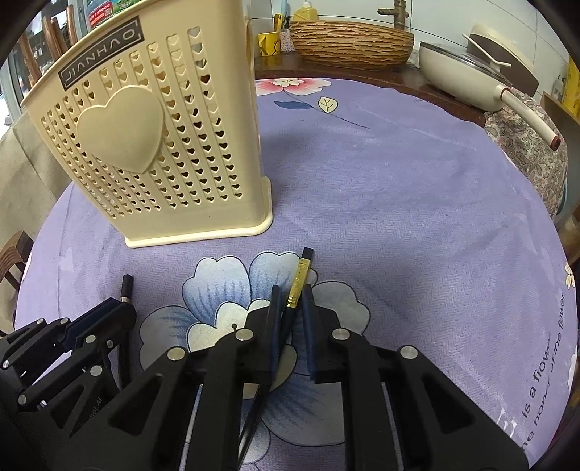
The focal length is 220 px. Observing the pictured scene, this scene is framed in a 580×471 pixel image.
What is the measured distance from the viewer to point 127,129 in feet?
0.252

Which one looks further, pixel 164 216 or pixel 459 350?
pixel 164 216

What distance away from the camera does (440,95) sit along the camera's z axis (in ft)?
1.210

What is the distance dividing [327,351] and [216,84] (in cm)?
11.2

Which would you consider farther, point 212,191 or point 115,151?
point 212,191

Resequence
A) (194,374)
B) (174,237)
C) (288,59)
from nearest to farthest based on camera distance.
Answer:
(194,374), (174,237), (288,59)

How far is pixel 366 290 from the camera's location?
0.413ft

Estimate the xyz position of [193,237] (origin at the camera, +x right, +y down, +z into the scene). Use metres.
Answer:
(-0.071, 0.003, 0.154)

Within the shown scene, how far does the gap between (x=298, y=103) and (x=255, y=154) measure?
0.753 feet

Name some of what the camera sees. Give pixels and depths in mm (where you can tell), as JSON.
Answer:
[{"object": "purple flowered tablecloth", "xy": [399, 188], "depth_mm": 172}, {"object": "gold band", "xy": [299, 283]}]

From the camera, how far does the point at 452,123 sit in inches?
9.84

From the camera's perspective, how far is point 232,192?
0.126m

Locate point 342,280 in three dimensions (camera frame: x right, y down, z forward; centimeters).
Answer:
(3.2, 2.9, 13.1)

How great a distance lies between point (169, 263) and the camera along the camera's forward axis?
0.146 metres

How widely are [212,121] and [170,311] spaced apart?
116 millimetres

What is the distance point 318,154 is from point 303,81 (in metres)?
0.266

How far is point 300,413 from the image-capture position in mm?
88

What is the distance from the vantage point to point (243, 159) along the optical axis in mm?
109
